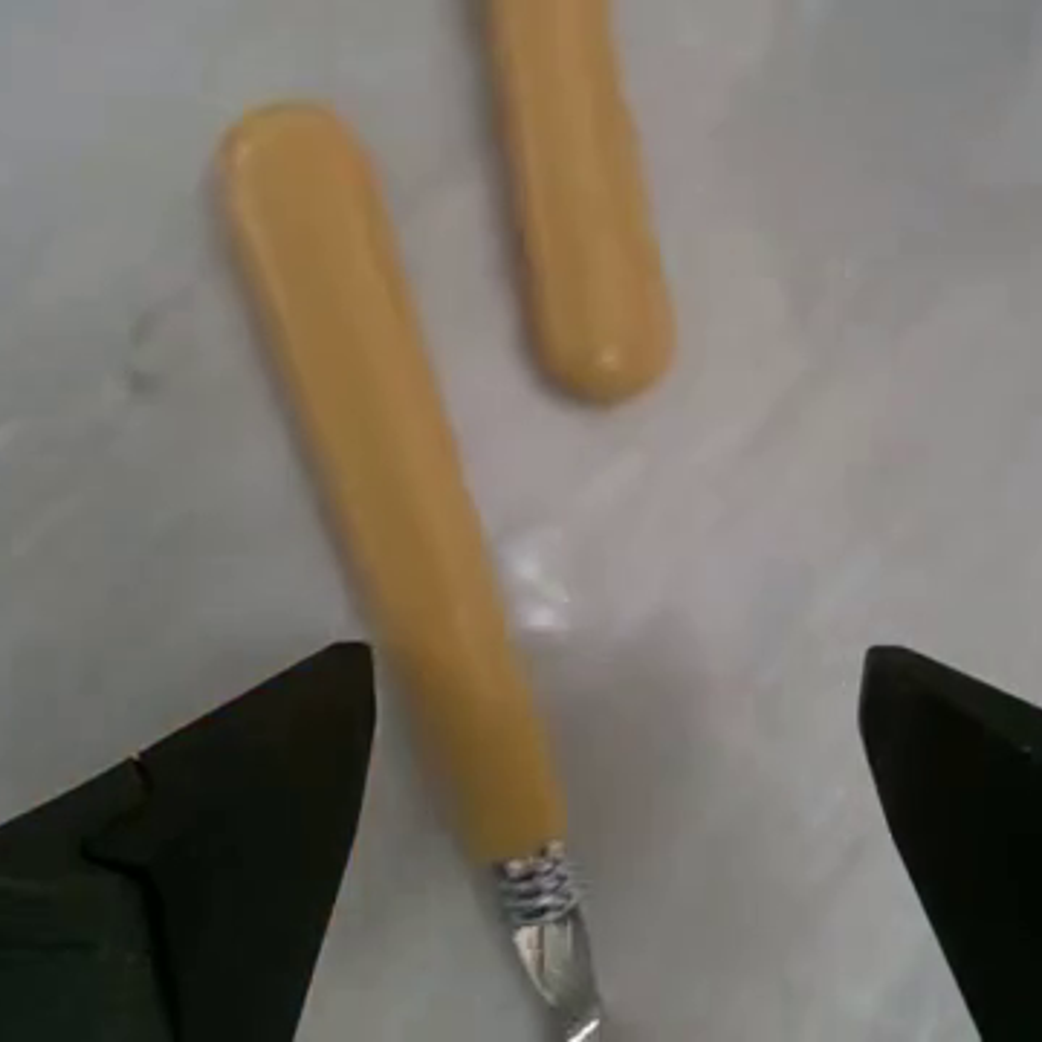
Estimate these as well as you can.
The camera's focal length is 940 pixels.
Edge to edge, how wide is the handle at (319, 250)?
Approximately 0.7 inches.
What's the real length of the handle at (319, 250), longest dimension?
Approximately 3.9 inches.
